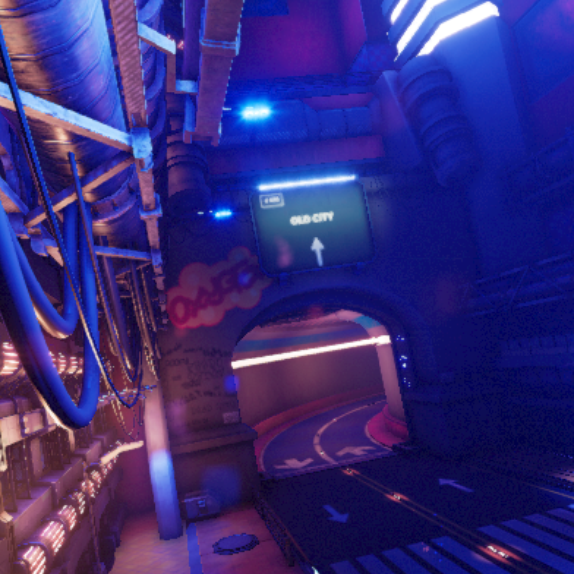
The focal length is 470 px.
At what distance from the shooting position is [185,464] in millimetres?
25927

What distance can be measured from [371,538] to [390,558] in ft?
7.01

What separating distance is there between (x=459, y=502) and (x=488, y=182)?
20587 millimetres

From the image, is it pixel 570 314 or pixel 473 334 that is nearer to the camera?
pixel 570 314

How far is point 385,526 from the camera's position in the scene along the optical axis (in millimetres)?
20676

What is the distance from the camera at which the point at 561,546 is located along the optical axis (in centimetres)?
1692

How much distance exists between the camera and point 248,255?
2963 cm

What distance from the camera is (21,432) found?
436 inches

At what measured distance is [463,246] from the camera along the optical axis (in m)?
33.4

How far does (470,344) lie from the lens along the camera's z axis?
3221 cm

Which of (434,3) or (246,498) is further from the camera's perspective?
(434,3)

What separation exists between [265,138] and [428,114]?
34.2 ft

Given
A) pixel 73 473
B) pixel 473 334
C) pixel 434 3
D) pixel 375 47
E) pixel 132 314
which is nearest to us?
pixel 132 314

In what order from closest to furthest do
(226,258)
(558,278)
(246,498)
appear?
1. (558,278)
2. (246,498)
3. (226,258)

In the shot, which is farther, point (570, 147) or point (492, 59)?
point (492, 59)

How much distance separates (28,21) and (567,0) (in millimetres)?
34330

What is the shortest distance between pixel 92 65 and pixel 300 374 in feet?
200

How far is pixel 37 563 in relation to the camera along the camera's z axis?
9230mm

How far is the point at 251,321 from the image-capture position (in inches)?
1240

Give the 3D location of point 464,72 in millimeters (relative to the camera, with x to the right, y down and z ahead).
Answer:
(11592, -14143, 34047)

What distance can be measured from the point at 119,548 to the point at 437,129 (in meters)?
29.8

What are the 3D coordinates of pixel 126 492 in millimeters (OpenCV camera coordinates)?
(-9941, 12706, 27054)

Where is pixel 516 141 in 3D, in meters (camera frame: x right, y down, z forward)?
(14.32, -9.09, 32.45)
